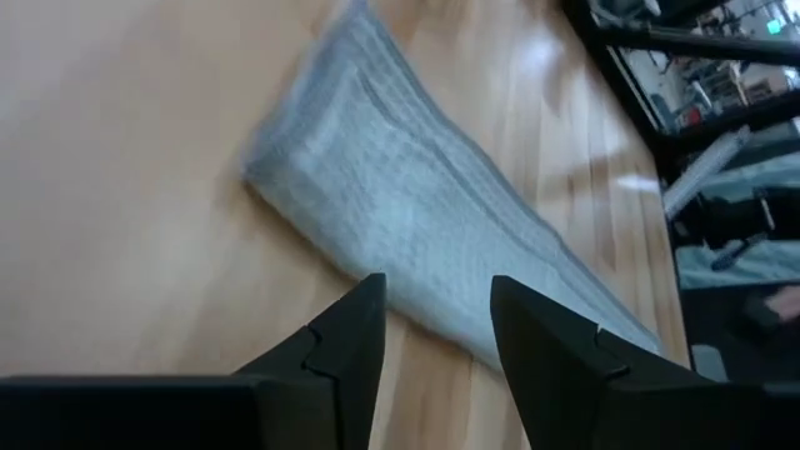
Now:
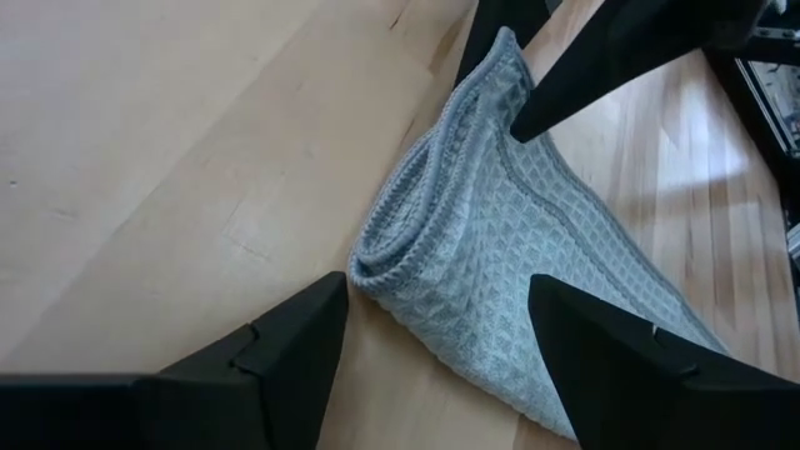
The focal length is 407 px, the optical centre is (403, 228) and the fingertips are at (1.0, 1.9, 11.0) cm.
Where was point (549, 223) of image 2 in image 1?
[427, 158]
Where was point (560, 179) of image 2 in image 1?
[438, 124]
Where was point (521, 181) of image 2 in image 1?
[396, 121]
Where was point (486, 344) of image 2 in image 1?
[366, 244]
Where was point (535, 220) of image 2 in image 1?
[412, 154]
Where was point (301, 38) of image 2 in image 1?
out of view
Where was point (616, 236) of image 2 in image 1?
[496, 180]
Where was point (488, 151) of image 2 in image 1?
[355, 89]
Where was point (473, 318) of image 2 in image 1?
[350, 219]
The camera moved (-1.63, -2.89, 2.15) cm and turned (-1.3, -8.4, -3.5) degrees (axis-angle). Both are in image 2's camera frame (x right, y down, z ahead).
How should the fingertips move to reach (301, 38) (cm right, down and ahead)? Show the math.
Match in image 1: out of view, so can't triangulate
Estimated depth: about 11.0 cm
Right of the camera = (x - centre x) * depth / focal length = (301 - 403) * 11.0 / 407 = -2.8 cm
Down from the camera = (y - centre y) * depth / focal length = (38 - 228) * 11.0 / 407 = -5.1 cm
From the fingertips = (right, down, depth) - fingertips = (-2.8, -5.1, 11.0) - (1.0, 1.9, 11.0) = (-3.8, -7.0, 0.0) cm
If I closed now, would that point be between the fingertips? no
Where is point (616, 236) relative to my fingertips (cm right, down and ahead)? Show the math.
Match in image 1: (496, 180)
Lens distortion: small
Without the rotation = (496, 180) rotated by (1.3, 8.4, 3.5) degrees = (565, 176)
Parallax in y = 176 - 236 = -60 px
Pixels from centre = 176 - 228 = -52 px
Depth = (focal length * move down - pixels from centre * move ahead) / parallax = (407 * (-2.89) - (-52) * 2.15) / (-60) = (-1176.23 - (-111.8)) / (-60) = -1064.43 / (-60) = 17.7 cm
Right of the camera = (x - centre x) * depth / focal length = (616 - 403) * 17.7 / 407 = 9.3 cm
Down from the camera = (y - centre y) * depth / focal length = (236 - 228) * 17.7 / 407 = 0.3 cm
From the fingertips = (right, down, depth) - fingertips = (9.3, 0.3, 17.7) - (1.0, 1.9, 11.0) = (8.3, -1.6, 6.7) cm
If I closed now, would that point be between the fingertips? no
